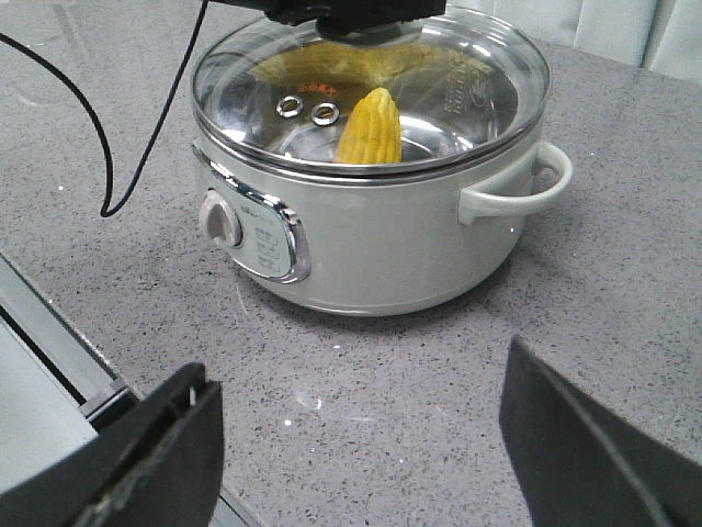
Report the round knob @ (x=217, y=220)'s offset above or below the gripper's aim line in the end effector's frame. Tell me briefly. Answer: It's 1.3 inches down.
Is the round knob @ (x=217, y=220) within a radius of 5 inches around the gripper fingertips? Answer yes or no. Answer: no
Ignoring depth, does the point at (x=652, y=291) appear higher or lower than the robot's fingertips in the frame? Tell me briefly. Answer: In the frame, the point at (x=652, y=291) appears higher than the robot's fingertips.
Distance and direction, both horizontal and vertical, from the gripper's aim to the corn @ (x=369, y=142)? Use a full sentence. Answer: The alignment correction needed for the corn @ (x=369, y=142) in the end effector's frame is 0.4 inches to the right and 0.3 inches up.
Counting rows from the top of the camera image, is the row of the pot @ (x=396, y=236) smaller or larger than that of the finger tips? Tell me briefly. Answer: The row number is smaller for the pot @ (x=396, y=236).
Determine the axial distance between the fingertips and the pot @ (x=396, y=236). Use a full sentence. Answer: Depth-wise, along the approach, the pot @ (x=396, y=236) lies in front of the fingers by 7.9 inches.
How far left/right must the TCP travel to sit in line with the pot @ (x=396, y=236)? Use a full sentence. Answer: The side-to-side move that centers the gripper on the pot @ (x=396, y=236) is 1.0 inches to the right.
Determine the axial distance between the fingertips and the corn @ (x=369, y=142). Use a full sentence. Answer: In the pointing direction, the distance still to close between the jaws and the corn @ (x=369, y=142) is 11.8 inches.
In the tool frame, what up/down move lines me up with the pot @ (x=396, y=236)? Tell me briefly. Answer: Go 1.3 inches down.
